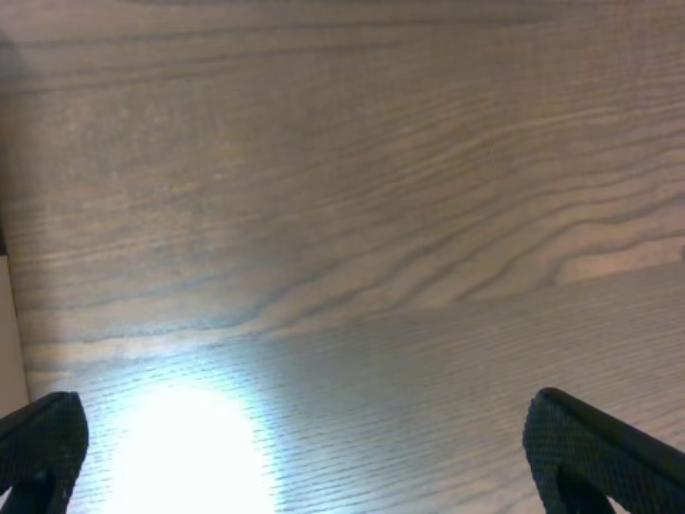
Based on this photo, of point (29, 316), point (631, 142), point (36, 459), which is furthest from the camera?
point (631, 142)

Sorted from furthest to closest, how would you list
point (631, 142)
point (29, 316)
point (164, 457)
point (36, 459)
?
point (631, 142)
point (164, 457)
point (29, 316)
point (36, 459)

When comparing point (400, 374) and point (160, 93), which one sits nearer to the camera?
point (160, 93)

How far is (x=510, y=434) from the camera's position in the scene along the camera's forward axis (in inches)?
14.61

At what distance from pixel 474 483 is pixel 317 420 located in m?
0.135

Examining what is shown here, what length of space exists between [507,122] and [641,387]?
235 mm

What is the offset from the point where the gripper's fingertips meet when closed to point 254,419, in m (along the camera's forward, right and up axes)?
(0.245, -0.057, -0.086)

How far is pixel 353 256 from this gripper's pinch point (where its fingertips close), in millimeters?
248

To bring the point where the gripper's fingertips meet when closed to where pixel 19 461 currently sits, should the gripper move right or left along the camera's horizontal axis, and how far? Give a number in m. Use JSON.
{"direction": "left", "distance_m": 0.045}

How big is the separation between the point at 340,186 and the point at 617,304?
0.234 metres

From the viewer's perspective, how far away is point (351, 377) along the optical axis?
348 mm

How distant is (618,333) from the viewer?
377 mm

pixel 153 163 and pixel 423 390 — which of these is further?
pixel 423 390

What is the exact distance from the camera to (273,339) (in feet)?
1.103

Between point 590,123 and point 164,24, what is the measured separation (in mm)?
315

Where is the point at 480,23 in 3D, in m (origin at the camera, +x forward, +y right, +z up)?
(0.339, 0.098, 0.168)

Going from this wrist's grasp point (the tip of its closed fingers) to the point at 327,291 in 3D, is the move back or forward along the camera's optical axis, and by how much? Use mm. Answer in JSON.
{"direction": "forward", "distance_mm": 245}

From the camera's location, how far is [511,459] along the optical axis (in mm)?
373

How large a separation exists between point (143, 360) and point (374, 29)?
28.8cm

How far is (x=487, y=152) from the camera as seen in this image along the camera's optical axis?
1.143ft

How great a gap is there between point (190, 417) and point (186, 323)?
0.232 feet

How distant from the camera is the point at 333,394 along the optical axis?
347 millimetres

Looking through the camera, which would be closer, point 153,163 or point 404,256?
point 153,163

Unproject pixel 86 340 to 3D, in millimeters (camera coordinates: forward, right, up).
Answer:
(316, -183, -60)

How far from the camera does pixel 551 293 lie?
1.200ft

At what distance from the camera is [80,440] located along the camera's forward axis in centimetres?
9.1

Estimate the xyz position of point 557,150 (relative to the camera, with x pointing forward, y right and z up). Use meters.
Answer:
(0.356, 0.158, 0.079)
